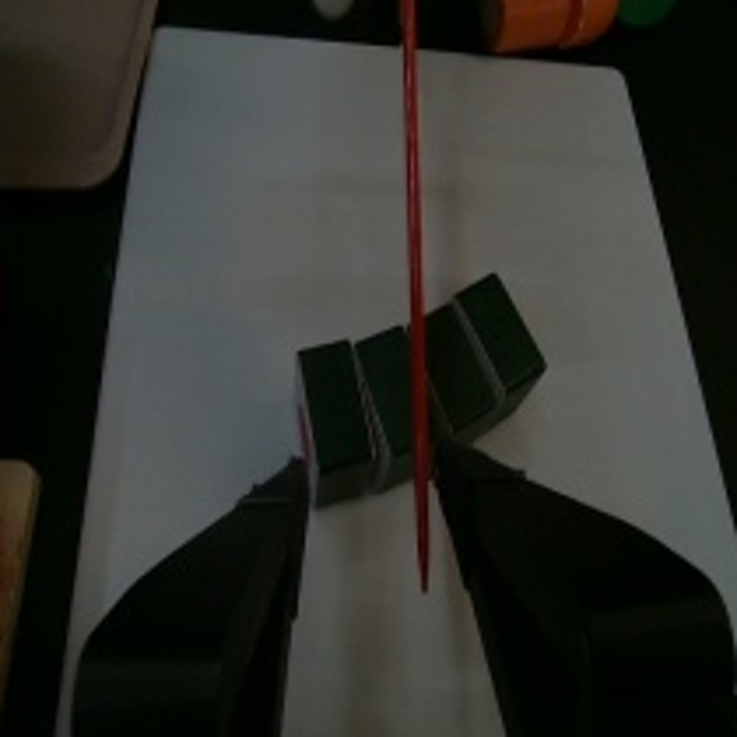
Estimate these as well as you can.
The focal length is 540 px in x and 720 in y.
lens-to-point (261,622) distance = 94 mm
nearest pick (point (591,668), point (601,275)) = point (591,668)
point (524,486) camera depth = 112 mm
